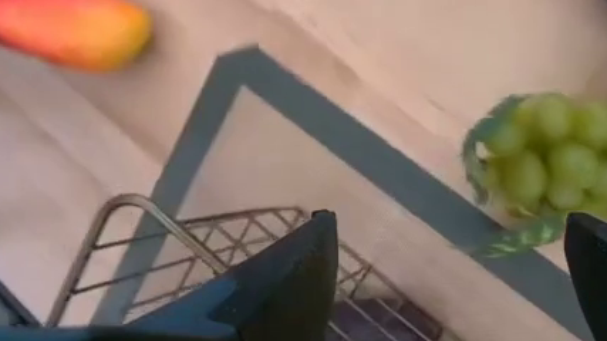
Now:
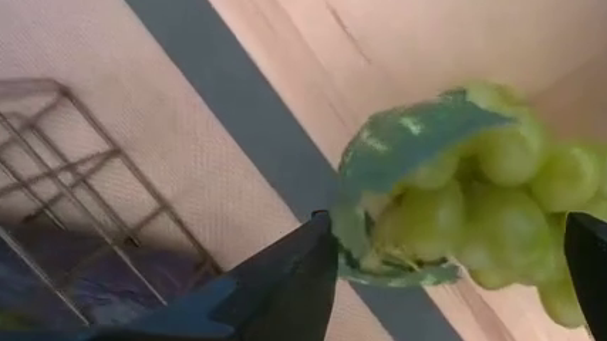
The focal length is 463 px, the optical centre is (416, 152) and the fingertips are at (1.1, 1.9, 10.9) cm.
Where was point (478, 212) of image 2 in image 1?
[550, 162]
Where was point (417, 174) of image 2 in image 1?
[492, 148]
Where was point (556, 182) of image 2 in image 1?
[588, 128]
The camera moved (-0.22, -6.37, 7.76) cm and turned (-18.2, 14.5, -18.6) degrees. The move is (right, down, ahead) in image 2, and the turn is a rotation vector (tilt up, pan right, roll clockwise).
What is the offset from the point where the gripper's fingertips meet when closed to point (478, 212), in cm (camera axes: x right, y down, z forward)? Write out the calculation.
Same point in image 1: (550, 162)
Lens distortion: small
Corrected for the turn = (550, 162) rotated by (18.2, -14.5, 18.6) degrees = (446, 39)
Shift in y = 39 - 212 = -173 px
Pixels from centre = 39 - 152 = -113 px
Depth = (focal length * move down - pixels from centre * move ahead) / shift = (463 * (-6.37) - (-113) * 7.76) / (-173) = (-2949.31 - (-876.88)) / (-173) = -2072.43 / (-173) = 12.0 cm
Right of the camera = (x - centre x) * depth / focal length = (478 - 416) * 12.0 / 463 = 1.6 cm
Down from the camera = (y - centre y) * depth / focal length = (212 - 152) * 12.0 / 463 = 1.6 cm
From the fingertips = (right, down, depth) - fingertips = (1.6, 1.6, 12.0) - (1.1, 1.9, 10.9) = (0.5, -0.3, 1.1) cm
Would the fingertips close on that exact spot? maybe
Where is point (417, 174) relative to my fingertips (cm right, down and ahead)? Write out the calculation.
Same point in image 1: (492, 148)
Lens distortion: small
Corrected for the turn = (492, 148) rotated by (18.2, -14.5, 18.6) degrees = (398, 5)
Shift in y = 5 - 174 = -169 px
Pixels from centre = 5 - 152 = -147 px
Depth = (focal length * move down - pixels from centre * move ahead) / shift = (463 * (-6.37) - (-147) * 7.76) / (-169) = (-2949.31 - (-1140.72)) / (-169) = -1808.59 / (-169) = 10.7 cm
Right of the camera = (x - centre x) * depth / focal length = (417 - 416) * 10.7 / 463 = 0.0 cm
Down from the camera = (y - centre y) * depth / focal length = (174 - 152) * 10.7 / 463 = 0.5 cm
From the fingertips = (right, down, depth) - fingertips = (0.0, 0.5, 10.7) - (1.1, 1.9, 10.9) = (-1.1, -1.4, -0.2) cm
Would the fingertips close on that exact spot? maybe
